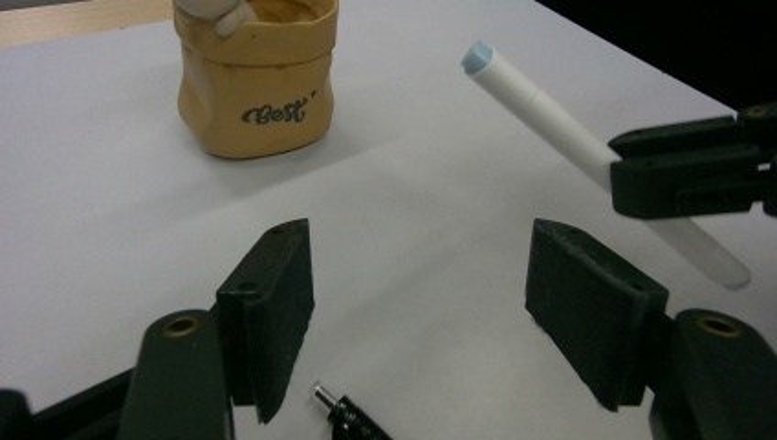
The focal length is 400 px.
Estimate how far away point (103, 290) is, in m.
0.166
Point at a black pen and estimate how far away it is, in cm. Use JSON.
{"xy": [343, 407], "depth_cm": 14.3}
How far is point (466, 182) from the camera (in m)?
0.243
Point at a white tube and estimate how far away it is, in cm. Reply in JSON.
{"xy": [490, 68], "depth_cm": 13.8}
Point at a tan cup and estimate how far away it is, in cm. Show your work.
Location: (255, 96)
Opposite edges: (183, 82), (329, 76)
Span in pixels = √((329 - 183)² + (82 - 76)²) = 146 px
Real span ≈ 7.4 cm
Distance from the camera = focal length × real span / span in pixels = 400 × 7.4 / 146 = 20.3 cm
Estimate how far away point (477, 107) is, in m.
0.297
